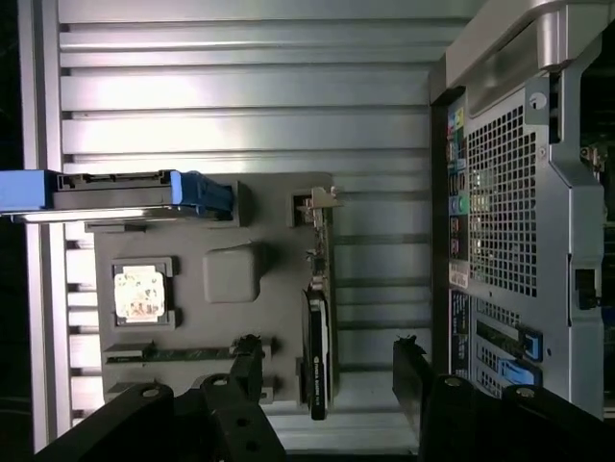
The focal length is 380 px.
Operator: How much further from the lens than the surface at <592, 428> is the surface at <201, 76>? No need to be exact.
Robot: About 10in
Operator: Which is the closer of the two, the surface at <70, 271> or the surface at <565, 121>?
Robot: The surface at <565, 121>
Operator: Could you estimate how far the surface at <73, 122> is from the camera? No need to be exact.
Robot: About 14in
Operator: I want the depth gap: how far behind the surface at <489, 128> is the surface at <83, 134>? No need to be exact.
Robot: About 4in
